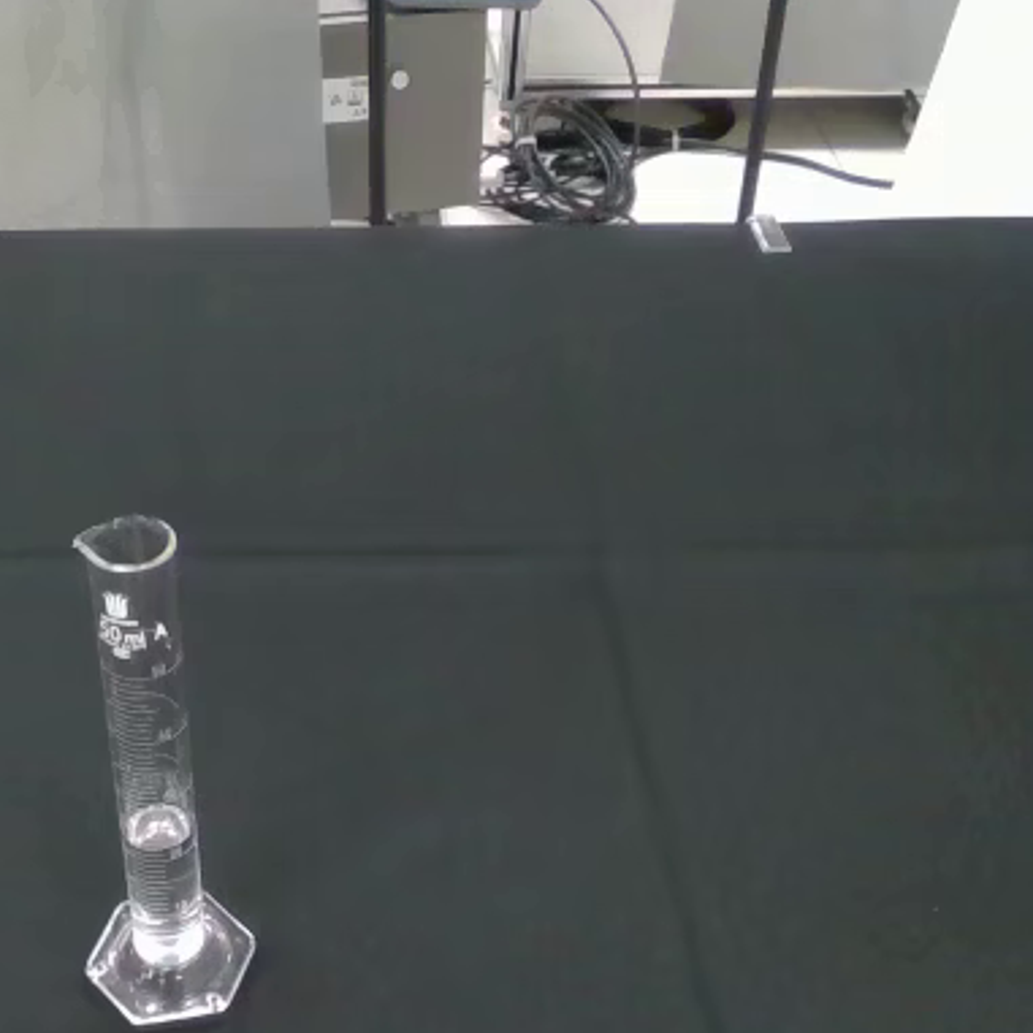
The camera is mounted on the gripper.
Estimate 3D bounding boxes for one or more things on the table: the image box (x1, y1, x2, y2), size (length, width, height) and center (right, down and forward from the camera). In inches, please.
1. glass graduated cylinder: [76, 515, 255, 1028]; [2.2, 1.6, 7.8]; [-4.6, 3.6, 21.0] in

